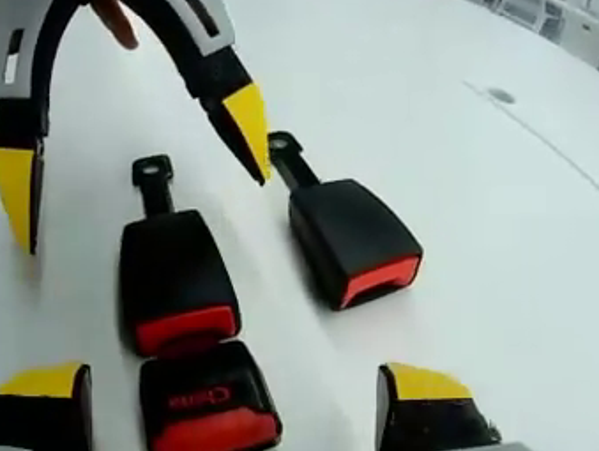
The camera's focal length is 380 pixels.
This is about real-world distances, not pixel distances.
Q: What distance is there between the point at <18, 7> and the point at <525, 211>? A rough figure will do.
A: 375 millimeters
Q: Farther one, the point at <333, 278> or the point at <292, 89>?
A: The point at <292, 89>
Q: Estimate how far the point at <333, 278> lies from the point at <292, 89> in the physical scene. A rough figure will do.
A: 266 millimeters
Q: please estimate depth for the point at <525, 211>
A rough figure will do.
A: 286 millimeters
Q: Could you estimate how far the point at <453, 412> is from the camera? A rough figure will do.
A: 82 millimeters
